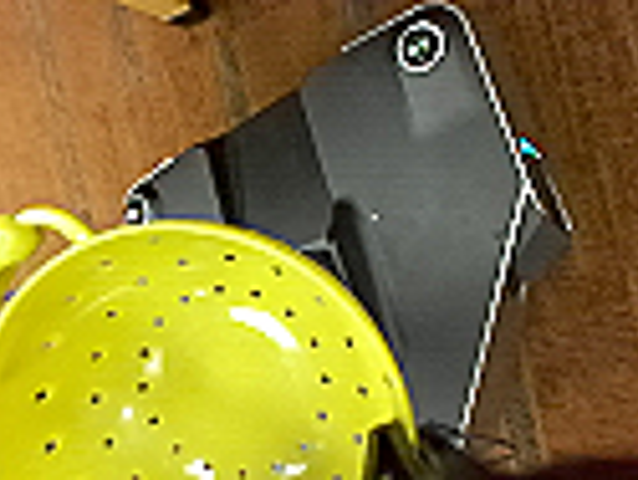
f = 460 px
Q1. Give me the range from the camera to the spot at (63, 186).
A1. About 136.3 cm.

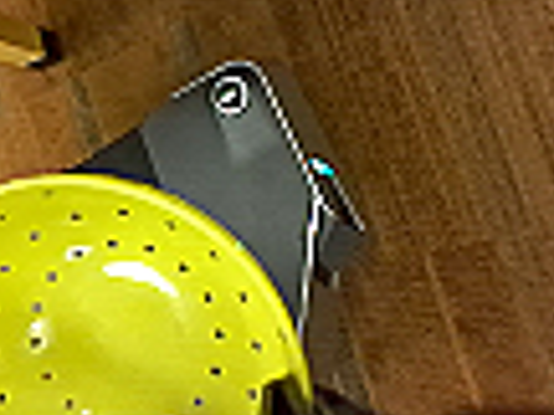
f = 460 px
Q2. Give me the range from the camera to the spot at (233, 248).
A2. About 14.6 cm.

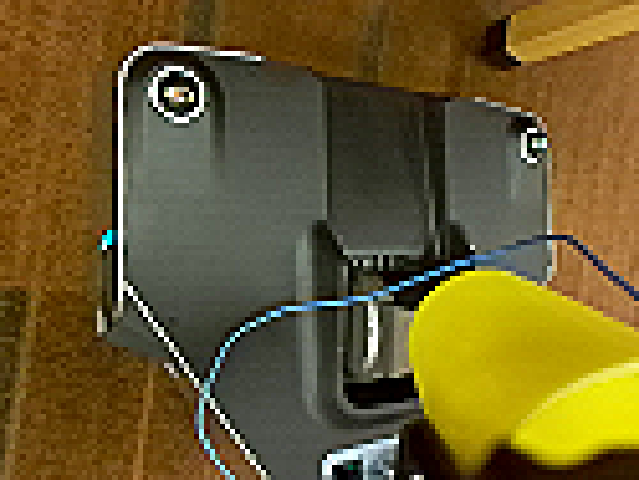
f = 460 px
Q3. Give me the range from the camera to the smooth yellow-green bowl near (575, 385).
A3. About 11.7 cm.

